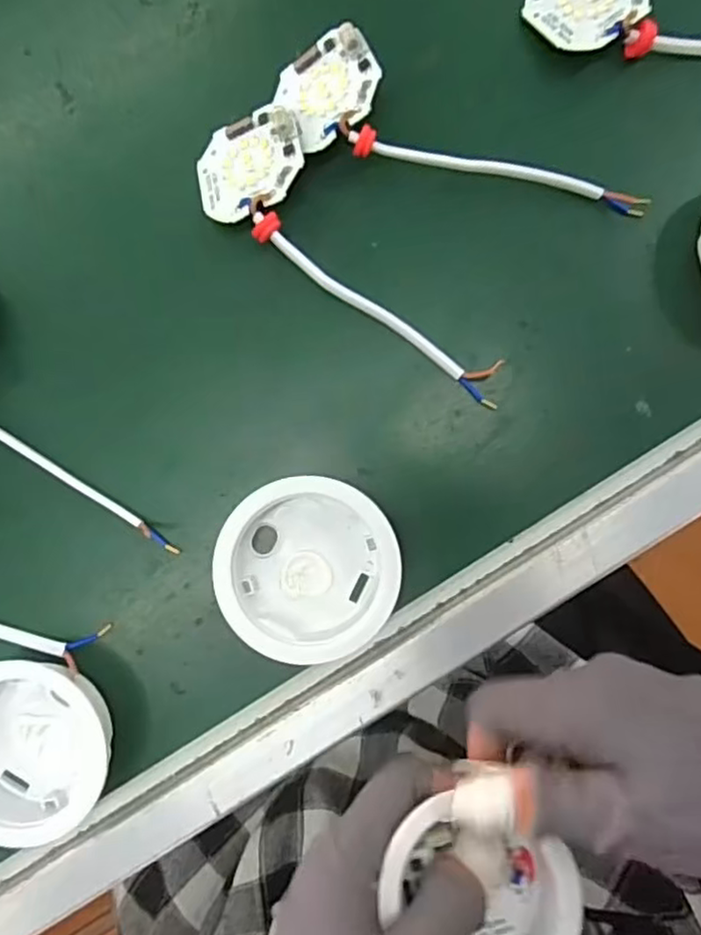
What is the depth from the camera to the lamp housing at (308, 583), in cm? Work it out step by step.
Edges: (211, 571), (403, 571)
Real size across the view ≈ 7.9 cm
Apparent size = 403 - 211 = 192 px
Focal length ≈ 660 px
Distance = focal length * real size / apparent size = 660 * 7.9 / 192 = 27.2 cm
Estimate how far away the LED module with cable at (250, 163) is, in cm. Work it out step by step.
Edges: (242, 119), (491, 410)
Real size across the view ≈ 16.0 cm
Apparent size = sqrt((491 - 242)^2 + (410 - 119)^2) = 383 px
Distance = focal length * real size / apparent size = 660 * 16.0 / 383 = 27.6 cm
